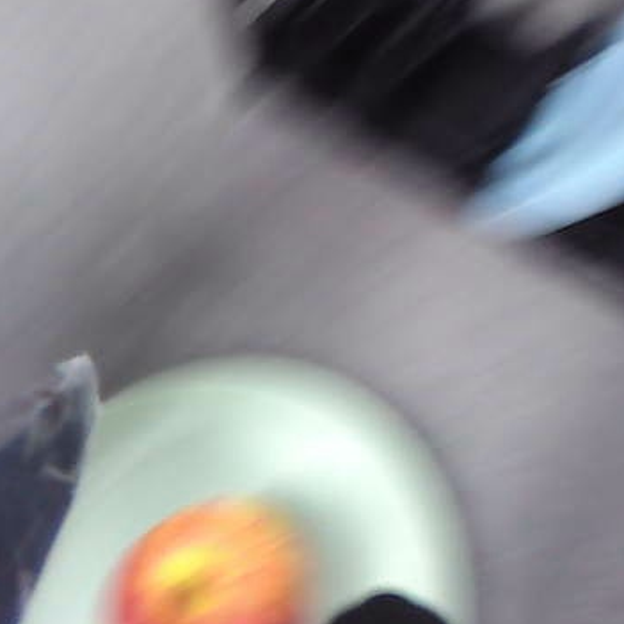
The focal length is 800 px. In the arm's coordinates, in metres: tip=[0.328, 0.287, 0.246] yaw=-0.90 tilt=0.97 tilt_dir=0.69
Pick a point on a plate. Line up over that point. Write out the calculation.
Plate: pixel (328, 468)
Going straight down, the gripper lands at: (378, 614)
Gap right in the picture ≈ -0.022 m
Gap up in the picture ≈ 0.059 m
Picture right, in the arm's axes = (cos(yaw), sin(yaw)) = (cos(-0.90), sin(-0.90)) = (0.622, -0.783)
Picture up, in the arm's axes = (-sin(yaw), cos(yaw)) = (0.783, 0.622)
Move = gap right * picture right + gap up * picture up = -0.022 * (0.622, -0.783) + 0.059 * (0.783, 0.622) = (0.033, 0.054) m
New position = tip + move = (0.328, 0.287) + (0.033, 0.054) = (0.361, 0.341) m
Distance to move = sqrt(0.033^2 + 0.054^2) = 0.063 m
Lined up already (within 0.02 m)? 0.063 >= 0.02, so no
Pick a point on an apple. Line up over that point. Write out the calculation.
Apple: pixel (205, 582)
Going straight down, the gripper lands at: (378, 614)
Gap right in the picture ≈ -0.058 m
Gap up in the picture ≈ 0.000 m
Picture right, in the arm's axes = (cos(yaw), sin(yaw)) = (cos(-0.90), sin(-0.90)) = (0.622, -0.783)
Picture up, in the arm's axes = (-sin(yaw), cos(yaw)) = (0.783, 0.622)
Move = gap right * picture right + gap up * picture up = -0.058 * (0.622, -0.783) + 0.000 * (0.783, 0.622) = (-0.036, 0.045) m
New position = tip + move = (0.328, 0.287) + (-0.036, 0.045) = (0.292, 0.332) m
Distance to move = sqrt((-0.036)^2 + 0.045^2) = 0.058 m
Lined up already (within 0.02 m)? 0.058 >= 0.02, so no
